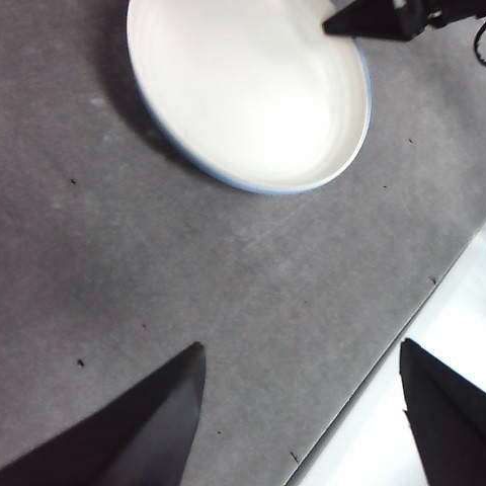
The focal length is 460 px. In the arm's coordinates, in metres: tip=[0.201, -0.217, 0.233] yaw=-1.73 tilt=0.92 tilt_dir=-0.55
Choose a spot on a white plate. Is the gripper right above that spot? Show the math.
White plate: pixel (261, 96)
Spot straight below the gripper: (158, 425)
Gap right in the picture: about 0.045 m
Gap up in the picture: about 0.266 m
Picture right, in the arm's axes = (cos(yaw), sin(yaw)) = (cos(-1.73), sin(-1.73)) = (-0.159, -0.987)
Picture up, in the arm's axes = (-sin(yaw), cos(yaw)) = (0.987, -0.159)
Move = gap right * picture right + gap up * picture up = 0.045 * (-0.159, -0.987) + 0.266 * (0.987, -0.159) = (0.255, -0.087) m
Target = tip + move = (0.201, -0.217) + (0.255, -0.087) = (0.456, -0.304) m
Length of the move = sqrt(0.255^2 + (-0.087)^2) = 0.269 m
Lined up (within 0.02 m)? 0.269 >= 0.02, so no
